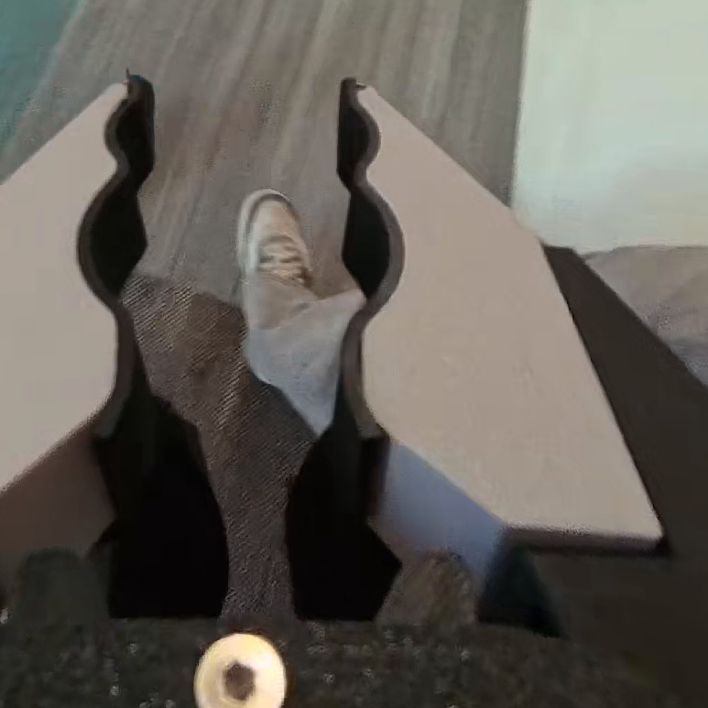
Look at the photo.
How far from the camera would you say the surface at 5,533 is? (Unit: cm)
6.6
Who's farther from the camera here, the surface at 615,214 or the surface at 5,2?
surface at 5,2
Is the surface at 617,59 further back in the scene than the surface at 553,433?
Yep.
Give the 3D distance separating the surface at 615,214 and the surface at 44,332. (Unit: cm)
106.1
